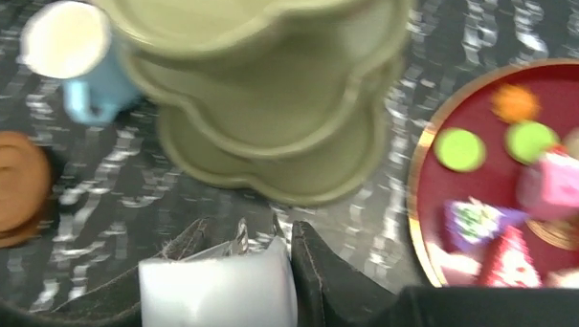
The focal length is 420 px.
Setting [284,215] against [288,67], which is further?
[284,215]

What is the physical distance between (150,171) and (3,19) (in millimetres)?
313

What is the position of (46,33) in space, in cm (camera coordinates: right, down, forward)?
(-23.6, -12.6, 39.5)

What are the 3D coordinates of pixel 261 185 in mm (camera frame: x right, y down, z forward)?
(-30, 23, 438)

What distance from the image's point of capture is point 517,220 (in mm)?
388

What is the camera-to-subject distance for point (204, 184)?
45.9 cm

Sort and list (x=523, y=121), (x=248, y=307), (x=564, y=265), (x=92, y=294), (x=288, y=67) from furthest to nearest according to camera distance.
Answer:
1. (x=523, y=121)
2. (x=564, y=265)
3. (x=288, y=67)
4. (x=248, y=307)
5. (x=92, y=294)

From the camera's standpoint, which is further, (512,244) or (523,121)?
(523,121)

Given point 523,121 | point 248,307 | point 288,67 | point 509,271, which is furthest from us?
point 523,121

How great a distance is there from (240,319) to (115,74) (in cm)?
38.5

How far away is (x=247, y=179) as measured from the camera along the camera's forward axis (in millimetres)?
441

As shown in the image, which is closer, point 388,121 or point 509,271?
point 509,271

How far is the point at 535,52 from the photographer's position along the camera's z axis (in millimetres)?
466

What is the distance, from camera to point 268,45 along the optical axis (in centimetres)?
22.4

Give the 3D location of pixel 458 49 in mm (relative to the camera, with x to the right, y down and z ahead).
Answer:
(188, -127, 475)

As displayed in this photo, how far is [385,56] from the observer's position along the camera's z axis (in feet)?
1.08

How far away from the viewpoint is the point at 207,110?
331mm

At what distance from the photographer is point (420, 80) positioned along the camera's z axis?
0.47 meters

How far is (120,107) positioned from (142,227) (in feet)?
0.46

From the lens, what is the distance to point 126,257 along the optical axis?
1.458 ft

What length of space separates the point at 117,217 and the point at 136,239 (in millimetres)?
35

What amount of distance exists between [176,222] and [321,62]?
237mm

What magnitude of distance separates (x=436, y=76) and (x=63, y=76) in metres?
0.39
